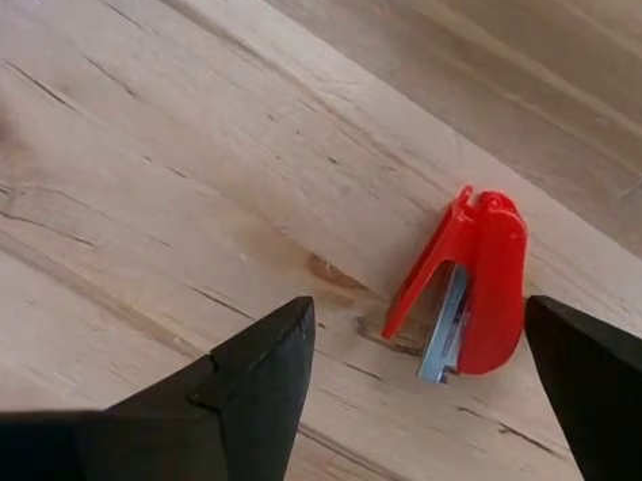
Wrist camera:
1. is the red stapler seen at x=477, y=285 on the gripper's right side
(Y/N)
Y
